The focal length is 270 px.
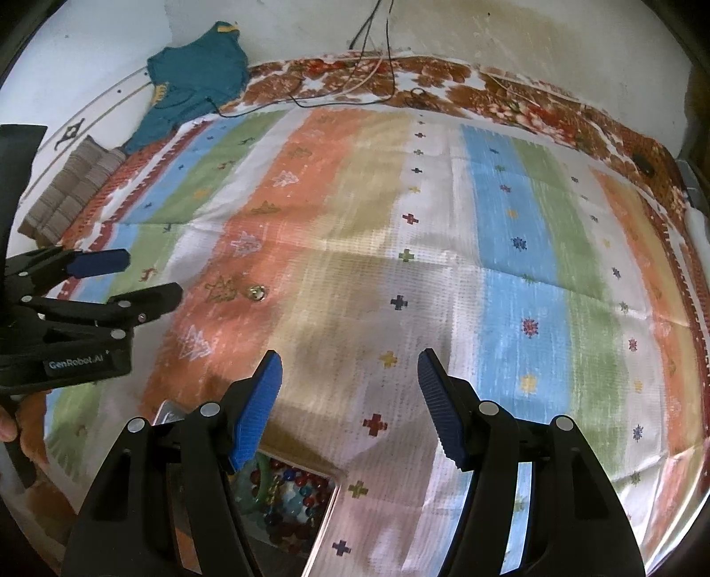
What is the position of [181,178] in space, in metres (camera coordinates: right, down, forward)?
(-0.331, -0.215, 0.415)

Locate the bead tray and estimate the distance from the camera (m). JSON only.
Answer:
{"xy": [325, 502], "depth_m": 0.163}

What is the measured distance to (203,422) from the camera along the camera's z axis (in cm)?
6.7

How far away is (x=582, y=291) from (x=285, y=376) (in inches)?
13.98

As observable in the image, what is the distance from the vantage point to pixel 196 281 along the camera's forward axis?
28.4cm

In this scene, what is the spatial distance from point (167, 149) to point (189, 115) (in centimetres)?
17.7

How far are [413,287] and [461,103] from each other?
56.1cm

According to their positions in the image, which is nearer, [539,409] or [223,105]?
[539,409]

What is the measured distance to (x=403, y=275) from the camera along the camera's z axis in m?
0.274

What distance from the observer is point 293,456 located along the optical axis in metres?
0.193

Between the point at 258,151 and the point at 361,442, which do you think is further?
the point at 258,151

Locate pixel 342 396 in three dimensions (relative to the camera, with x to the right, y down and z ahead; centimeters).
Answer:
(-1.0, 9.0, 22.0)

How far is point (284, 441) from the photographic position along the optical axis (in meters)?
0.200

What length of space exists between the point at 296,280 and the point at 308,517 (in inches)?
8.98

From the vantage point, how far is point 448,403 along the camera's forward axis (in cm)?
8.2

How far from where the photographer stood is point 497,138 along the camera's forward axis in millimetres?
439

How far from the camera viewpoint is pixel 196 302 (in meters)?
0.267
